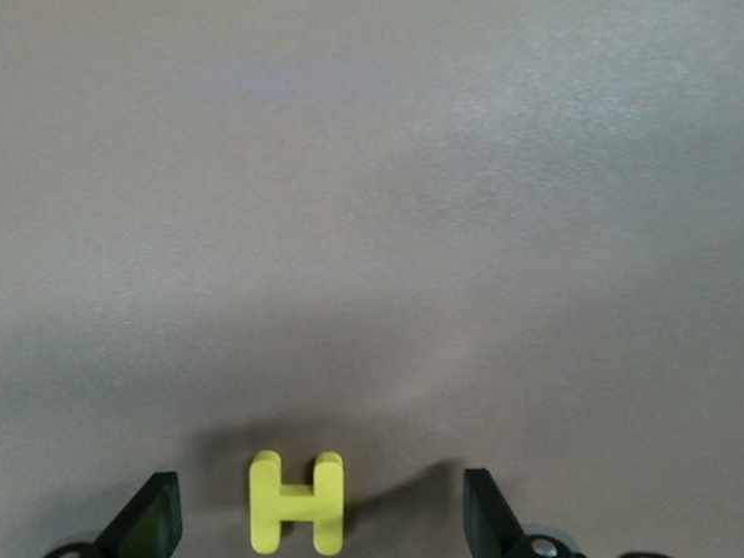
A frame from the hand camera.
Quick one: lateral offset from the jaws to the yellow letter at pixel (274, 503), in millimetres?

left by 14

